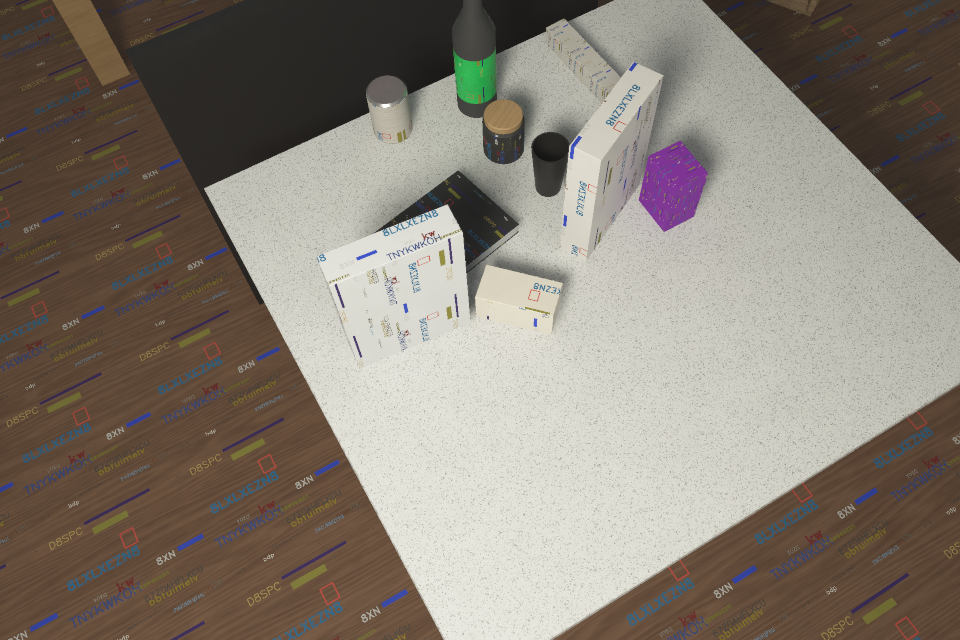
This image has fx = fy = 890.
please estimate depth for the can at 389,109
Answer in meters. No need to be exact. approximately 1.6 meters
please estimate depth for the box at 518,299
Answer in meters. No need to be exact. approximately 1.4 meters
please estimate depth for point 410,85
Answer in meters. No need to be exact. approximately 2.1 meters
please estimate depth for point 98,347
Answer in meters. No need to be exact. approximately 2.4 meters
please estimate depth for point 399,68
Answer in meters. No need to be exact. approximately 2.0 meters
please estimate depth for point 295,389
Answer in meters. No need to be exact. approximately 2.4 meters
